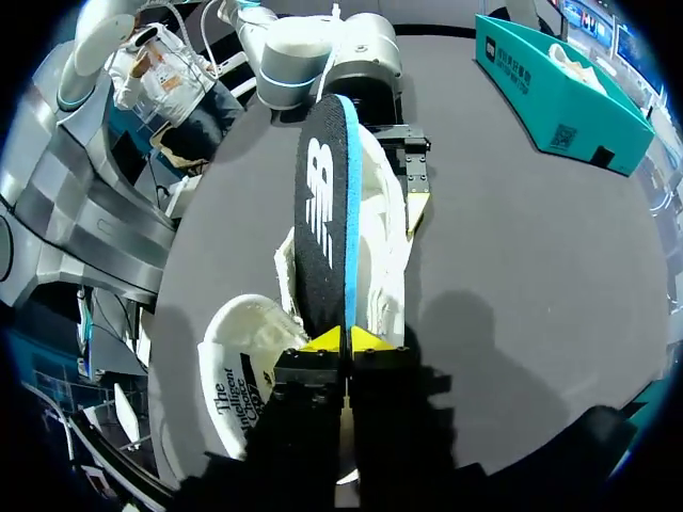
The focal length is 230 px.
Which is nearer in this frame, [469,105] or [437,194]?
[437,194]

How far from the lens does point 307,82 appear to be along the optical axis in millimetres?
296

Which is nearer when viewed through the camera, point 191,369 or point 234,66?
point 191,369

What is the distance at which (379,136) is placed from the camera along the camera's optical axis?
207 millimetres

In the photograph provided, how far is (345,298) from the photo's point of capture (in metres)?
0.107

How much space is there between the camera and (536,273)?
174 millimetres

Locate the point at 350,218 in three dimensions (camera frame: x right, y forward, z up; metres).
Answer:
(0.002, 0.102, 0.012)

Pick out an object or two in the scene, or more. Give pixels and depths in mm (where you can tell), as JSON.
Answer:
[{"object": "white tongue", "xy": [239, 372]}, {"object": "insole", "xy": [320, 212], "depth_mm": 128}]

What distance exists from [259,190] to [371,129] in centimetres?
19.3

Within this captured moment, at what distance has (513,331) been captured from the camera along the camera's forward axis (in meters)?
0.161

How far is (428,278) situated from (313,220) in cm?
13.0

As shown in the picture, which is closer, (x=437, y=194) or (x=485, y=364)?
(x=485, y=364)

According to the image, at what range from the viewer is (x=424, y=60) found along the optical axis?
15.45 inches

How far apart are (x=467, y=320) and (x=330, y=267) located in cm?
14.8

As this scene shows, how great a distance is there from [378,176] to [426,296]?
0.119 m

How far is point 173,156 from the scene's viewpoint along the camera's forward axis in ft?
4.106

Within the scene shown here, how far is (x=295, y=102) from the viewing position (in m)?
0.338

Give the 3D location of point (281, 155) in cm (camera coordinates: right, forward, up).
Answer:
(-10.6, 34.0, 14.7)
